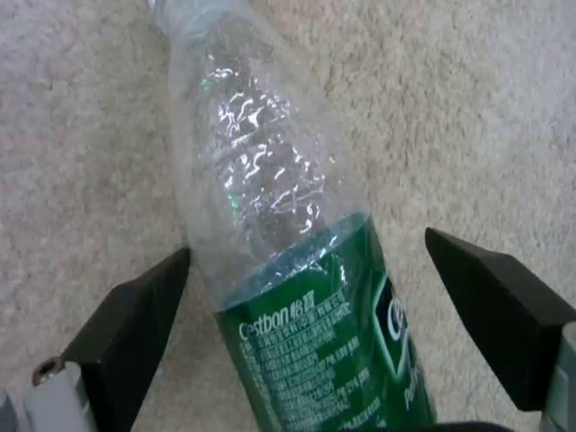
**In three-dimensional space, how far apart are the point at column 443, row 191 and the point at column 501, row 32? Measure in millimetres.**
Just about 95 mm.

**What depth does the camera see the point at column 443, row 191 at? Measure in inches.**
It's about 6.4 in away.

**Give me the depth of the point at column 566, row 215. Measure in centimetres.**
About 19.9 cm from the camera.

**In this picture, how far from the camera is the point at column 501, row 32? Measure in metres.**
Maybe 0.187 m.

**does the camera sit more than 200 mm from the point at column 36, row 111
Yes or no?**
No

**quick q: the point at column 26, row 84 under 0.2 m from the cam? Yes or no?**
Yes

